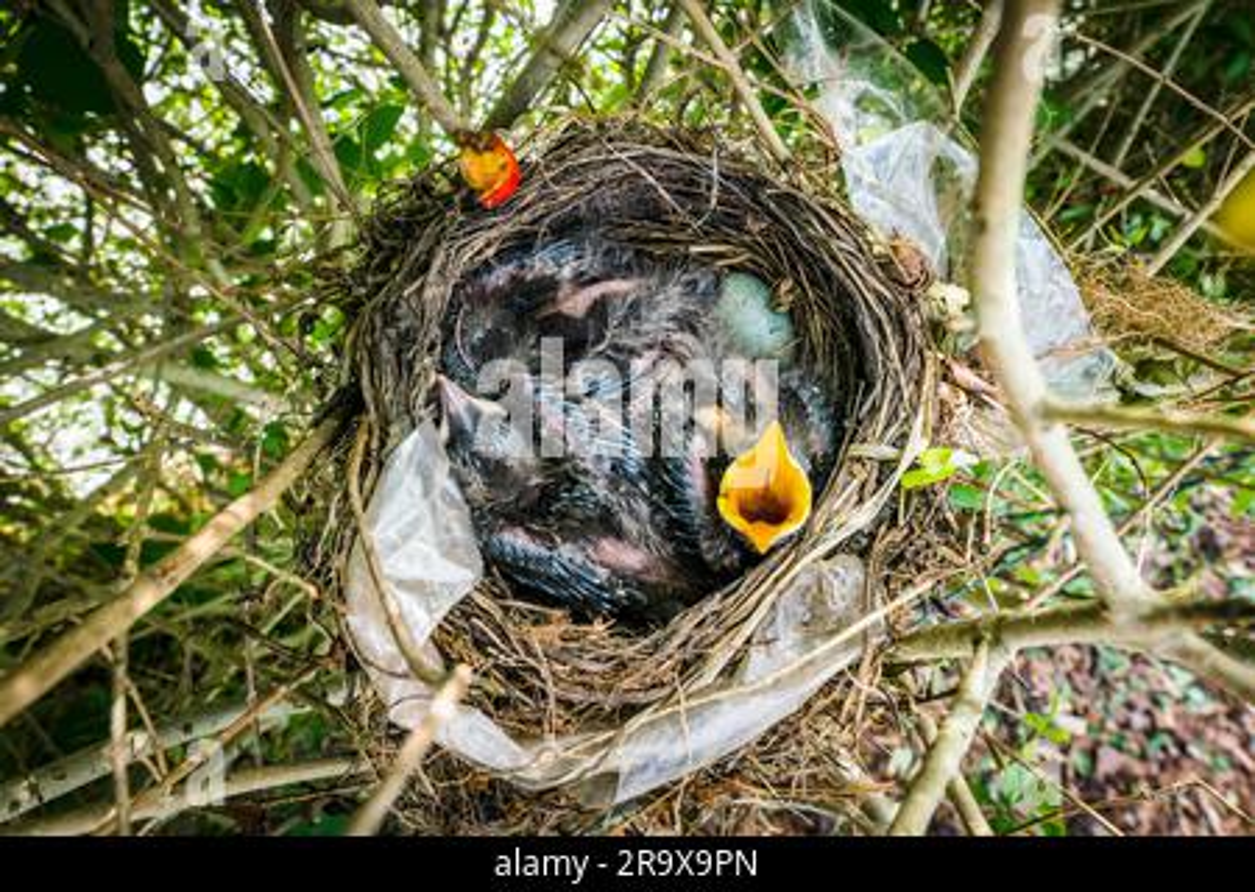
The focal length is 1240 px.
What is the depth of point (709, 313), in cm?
38.9
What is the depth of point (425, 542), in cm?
31.1
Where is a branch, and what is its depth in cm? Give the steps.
Position in the image: (191, 801)
Endpoints: (12, 832), (363, 762)
Size in pixels = sqrt((363 - 12)**2 + (832 - 762)**2) = 358 px
True size ~ 8.6 cm
Distance = focal length * true size / size in pixels = 1240 * 8.6 / 358 = 29.8 cm
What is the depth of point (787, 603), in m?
0.31
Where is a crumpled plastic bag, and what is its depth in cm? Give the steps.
Position in the image: (609, 754)
Endpoints: (347, 586), (799, 703)
Size in pixels = sqrt((799 - 347)**2 + (703 - 586)**2) = 467 px
True size ~ 11.0 cm
Distance = focal length * true size / size in pixels = 1240 * 11.0 / 467 = 29.2 cm
